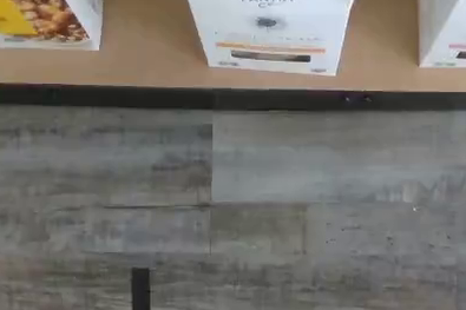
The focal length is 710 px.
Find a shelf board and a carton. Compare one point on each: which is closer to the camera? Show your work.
Shelf board: pixel (151, 44), depth ≈ 67.4 cm
Carton: pixel (269, 13), depth ≈ 53.5 cm
Compare the depths: 53.5 < 67.4
Closer to the camera: carton
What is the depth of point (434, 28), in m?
0.59
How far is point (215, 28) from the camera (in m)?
0.57
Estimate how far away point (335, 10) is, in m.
0.53
